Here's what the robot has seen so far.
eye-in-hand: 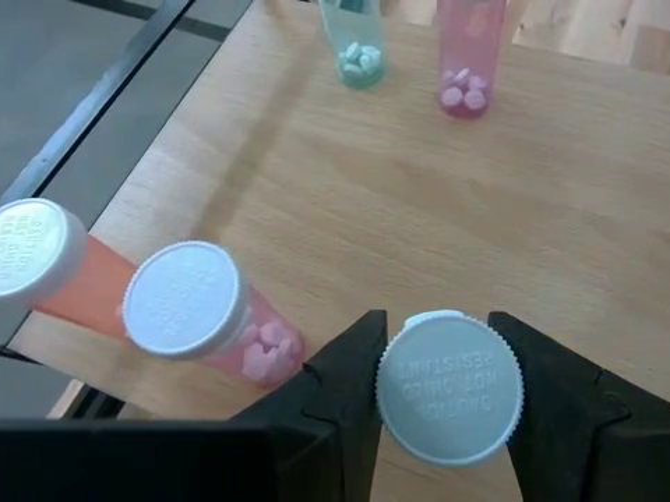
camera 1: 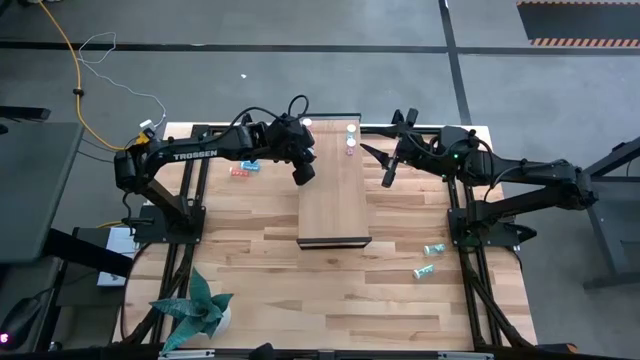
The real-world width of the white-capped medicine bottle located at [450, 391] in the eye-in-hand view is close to 26 mm.
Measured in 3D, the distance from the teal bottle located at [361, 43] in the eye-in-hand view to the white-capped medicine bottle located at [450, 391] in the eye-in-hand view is 157 mm.
